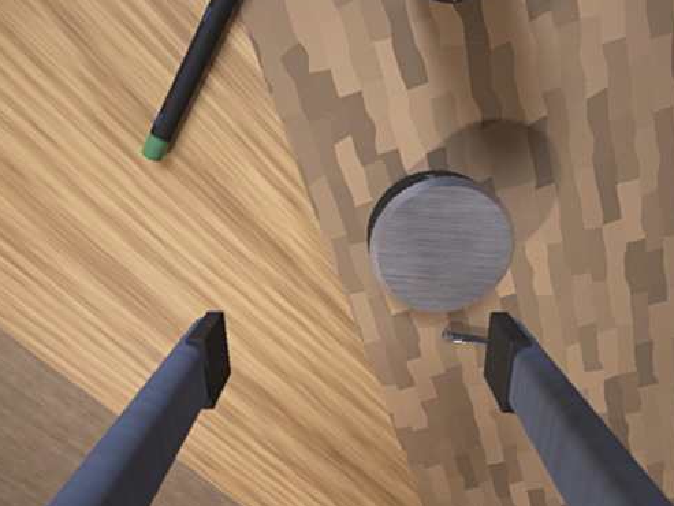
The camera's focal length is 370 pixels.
closer one (the can located at (439, 241), the bolt located at (451, 337)) ... can
the marker located at (205, 38) depth (cm) ... 19.1
range to the spot at pixel (197, 103) (cm) ... 21.4
estimated depth of the spot at pixel (125, 177) (cm) ... 23.1
distance from the spot at pixel (197, 103) to the bolt located at (451, 337) (cm) ... 22.7
viewer distance to the spot at pixel (479, 126) (cm) ... 21.6
point-to-point distance the marker located at (205, 38)–the can located at (439, 241) (cm) ... 17.0
the spot at pixel (436, 142) camera distance (cm) ... 22.0
